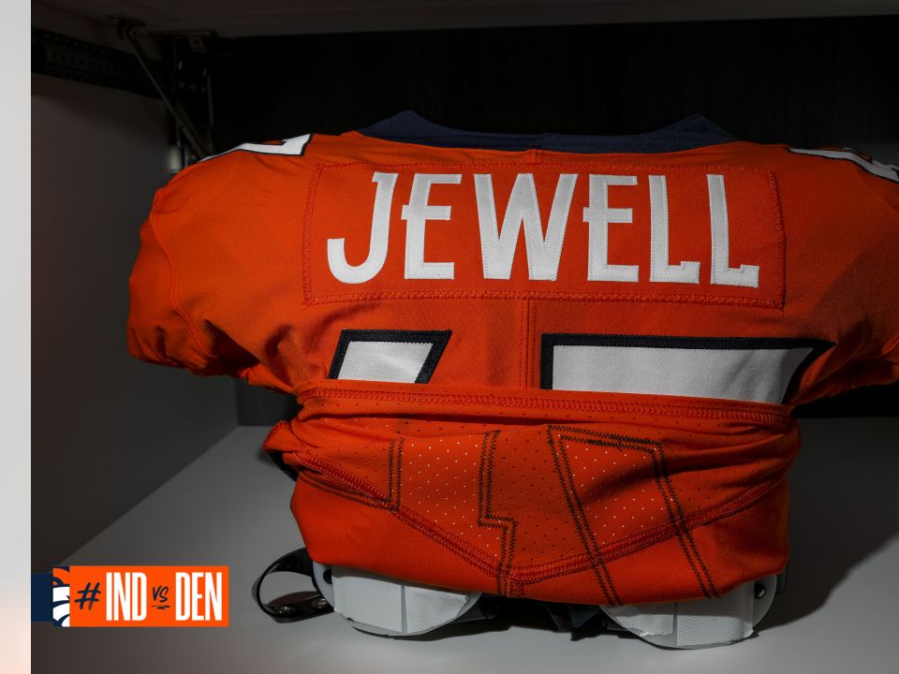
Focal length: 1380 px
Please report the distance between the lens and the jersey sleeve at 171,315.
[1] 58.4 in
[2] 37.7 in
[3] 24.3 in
[2] 37.7 in
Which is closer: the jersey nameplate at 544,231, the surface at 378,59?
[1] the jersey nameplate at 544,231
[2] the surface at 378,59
[1] the jersey nameplate at 544,231
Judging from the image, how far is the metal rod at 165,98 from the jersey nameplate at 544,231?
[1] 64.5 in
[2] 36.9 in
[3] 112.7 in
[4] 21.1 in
[4] 21.1 in
